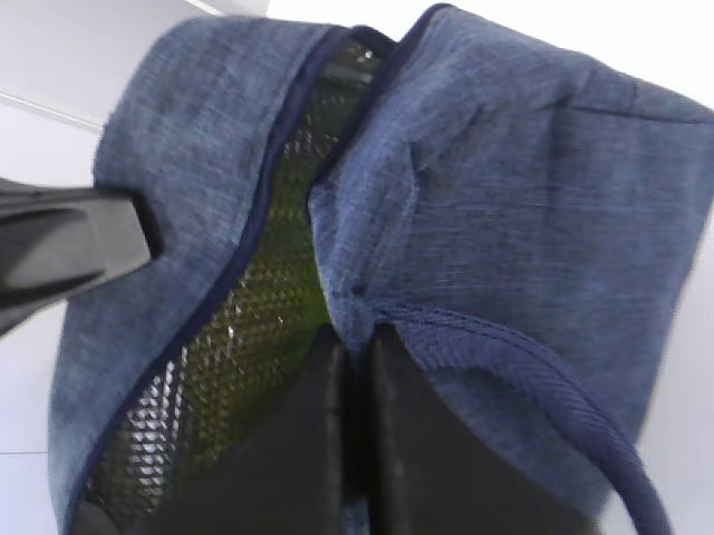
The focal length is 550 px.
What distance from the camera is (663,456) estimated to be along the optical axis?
26.3 cm

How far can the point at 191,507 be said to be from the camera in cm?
6.0

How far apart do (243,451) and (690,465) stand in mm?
259

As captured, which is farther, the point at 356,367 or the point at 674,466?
the point at 674,466

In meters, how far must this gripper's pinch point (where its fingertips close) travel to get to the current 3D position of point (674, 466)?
0.218

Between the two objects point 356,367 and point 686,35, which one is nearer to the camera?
point 356,367

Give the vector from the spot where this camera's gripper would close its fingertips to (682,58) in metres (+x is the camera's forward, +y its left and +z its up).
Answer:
(0.173, -0.173, 0.126)

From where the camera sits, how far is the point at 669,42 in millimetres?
300

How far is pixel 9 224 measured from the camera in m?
0.139

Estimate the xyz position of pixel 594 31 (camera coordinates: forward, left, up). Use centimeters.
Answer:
(33.4, -14.2, 13.0)

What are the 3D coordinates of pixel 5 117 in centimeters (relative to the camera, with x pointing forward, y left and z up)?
(86.3, 55.5, 20.3)

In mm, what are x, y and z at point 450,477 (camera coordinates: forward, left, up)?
(66, -11, -28)

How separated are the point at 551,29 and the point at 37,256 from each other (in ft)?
1.078

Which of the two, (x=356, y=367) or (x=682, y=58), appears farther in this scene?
(x=682, y=58)

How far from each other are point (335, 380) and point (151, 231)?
3.88 inches

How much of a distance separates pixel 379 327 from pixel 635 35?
288 millimetres

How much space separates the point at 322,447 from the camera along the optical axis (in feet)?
0.241

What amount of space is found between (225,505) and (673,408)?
0.267 m

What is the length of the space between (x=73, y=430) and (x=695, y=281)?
0.272m

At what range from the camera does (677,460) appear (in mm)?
259

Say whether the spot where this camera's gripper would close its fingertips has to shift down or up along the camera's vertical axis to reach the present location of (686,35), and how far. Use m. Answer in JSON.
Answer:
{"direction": "up", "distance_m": 0.139}

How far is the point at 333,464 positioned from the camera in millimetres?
70

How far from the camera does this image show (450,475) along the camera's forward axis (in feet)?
0.219

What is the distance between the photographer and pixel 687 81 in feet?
0.951
